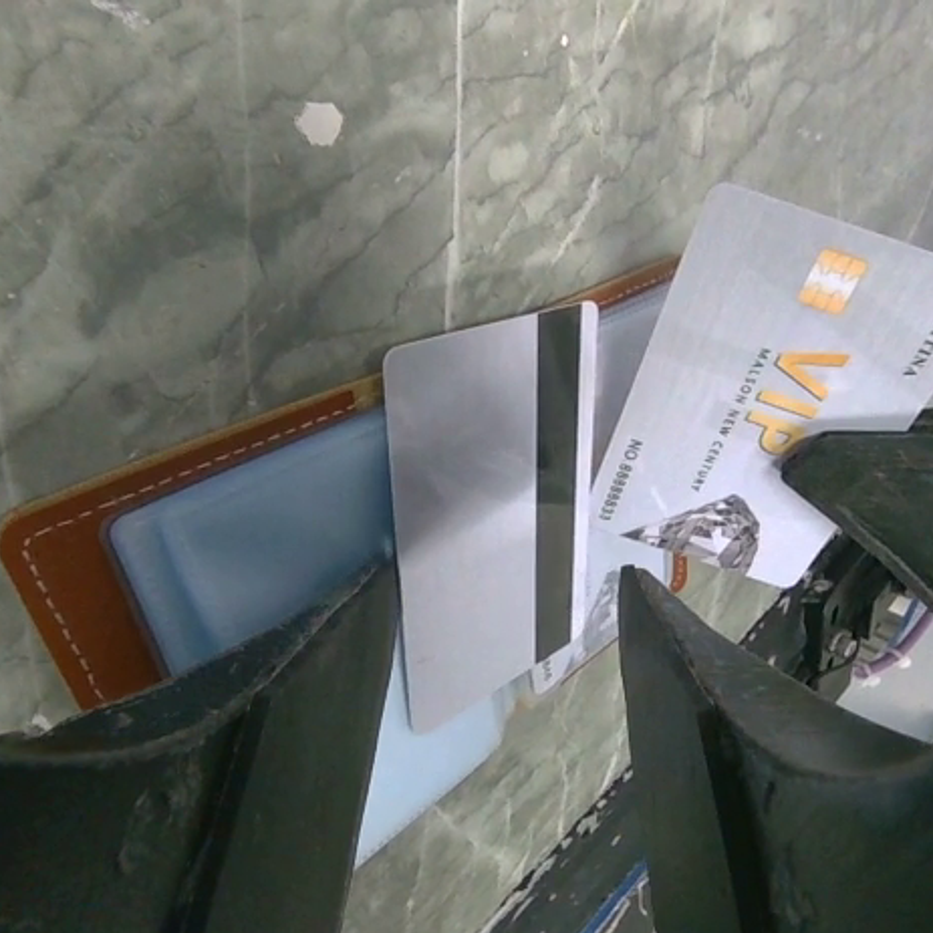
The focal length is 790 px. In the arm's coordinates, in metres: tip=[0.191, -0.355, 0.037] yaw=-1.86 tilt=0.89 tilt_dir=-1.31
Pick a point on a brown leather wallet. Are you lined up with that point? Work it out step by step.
Brown leather wallet: pixel (51, 549)
Where the gripper would land if lowered vertically: (472, 551)
Gap right in the picture ≈ -0.071 m
Gap up in the picture ≈ 0.027 m
Picture right, in the arm's axes = (cos(yaw), sin(yaw)) = (cos(-1.86), sin(-1.86)) = (-0.285, -0.958)
Picture up, in the arm's axes = (-sin(yaw), cos(yaw)) = (0.958, -0.285)
Move = gap right * picture right + gap up * picture up = -0.071 * (-0.285, -0.958) + 0.027 * (0.958, -0.285) = (0.046, 0.060) m
Target = tip + move = (0.191, -0.355) + (0.046, 0.060) = (0.237, -0.295) m
Distance to move = sqrt(0.046^2 + 0.060^2) = 0.076 m
Lined up (within 0.02 m)? 0.076 >= 0.02, so no
